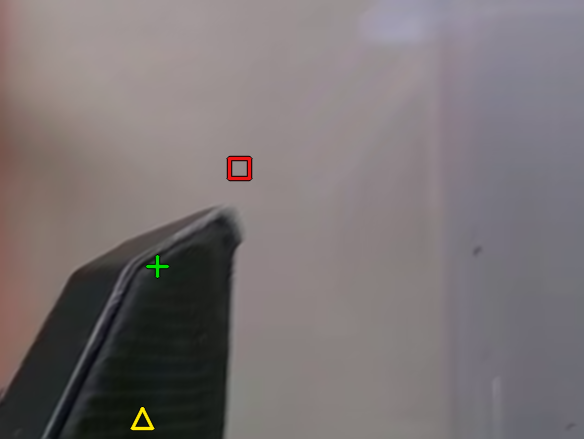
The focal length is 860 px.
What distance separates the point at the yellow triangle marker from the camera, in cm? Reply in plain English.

The point at the yellow triangle marker sits about 7.7 cm away.

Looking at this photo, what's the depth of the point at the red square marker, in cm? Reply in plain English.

I'd say 15.1 cm.

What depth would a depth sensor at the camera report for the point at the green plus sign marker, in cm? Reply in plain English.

Depth: 8.5 cm.

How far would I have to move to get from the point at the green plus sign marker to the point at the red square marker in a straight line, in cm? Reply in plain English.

Somewhere around 6.8 cm.

